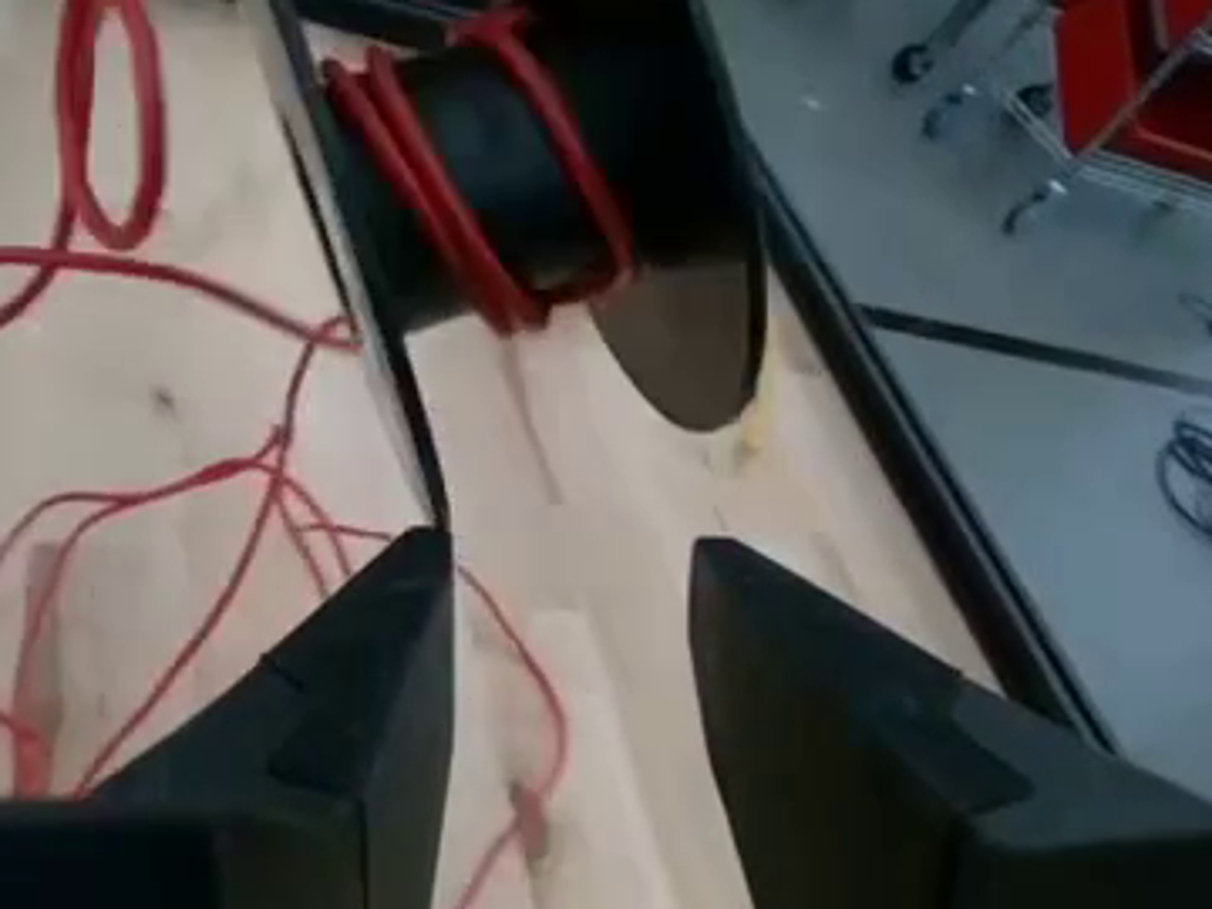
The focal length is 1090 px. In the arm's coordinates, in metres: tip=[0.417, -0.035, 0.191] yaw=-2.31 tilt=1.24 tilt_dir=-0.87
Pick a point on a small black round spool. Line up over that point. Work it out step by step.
Small black round spool: at (617, 31)
Where the gripper would land: (580, 576)
Error right in the picture ≈ -0.015 m (measured in the arm's xy plane; from this camera angle, the point appears right of the landing spot)
Error up in the picture ≈ 0.022 m
Picture right, in the arm's axes = (cos(yaw), sin(yaw)) = (cos(-2.31), sin(-2.31)) = (-0.674, -0.739)
Picture up, in the arm's axes = (-sin(yaw), cos(yaw)) = (0.739, -0.674)
Move = error right × picture right + error up × picture up = -0.015 × (-0.674, -0.739) + 0.022 × (0.739, -0.674) = (0.026, -0.004) m
Target = tip + move = (0.417, -0.035) + (0.026, -0.004) = (0.443, -0.039) m
Length of the move = √(0.026² + (-0.004)²) = 0.026 m
Lined up to begin with (within 0.02 m)? 0.026 ≥ 0.02, so no
